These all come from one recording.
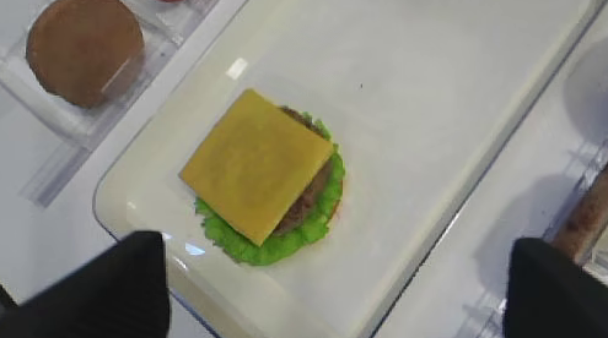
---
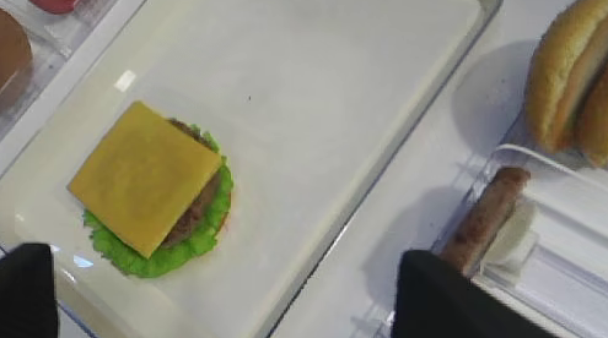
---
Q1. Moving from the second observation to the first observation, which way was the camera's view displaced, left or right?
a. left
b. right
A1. a

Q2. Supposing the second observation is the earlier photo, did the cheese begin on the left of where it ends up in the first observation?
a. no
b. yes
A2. b

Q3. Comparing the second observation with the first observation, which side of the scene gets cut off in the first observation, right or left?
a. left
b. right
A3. b

